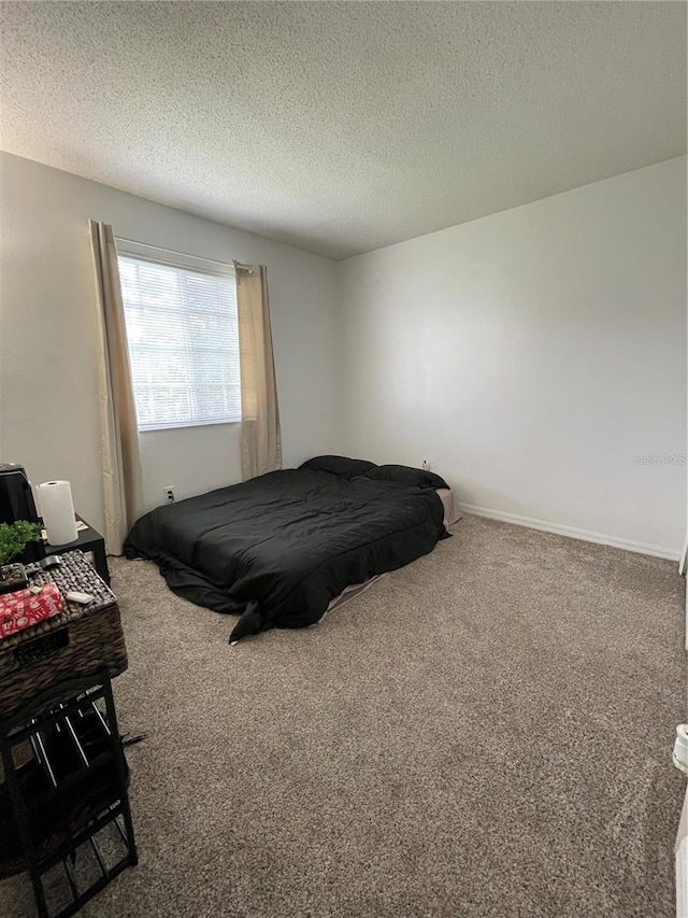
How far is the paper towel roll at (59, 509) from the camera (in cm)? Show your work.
Endpoints: (52, 481), (64, 546)
Physical size ≈ 30.9 cm
Size in pixels = √((64 − 52)² + (546 − 481)²) = 66 px
Focal length ≈ 400 px
Depth = focal length × physical size ÷ size in pixels = 400 × 30.9 ÷ 66 = 187.3 cm
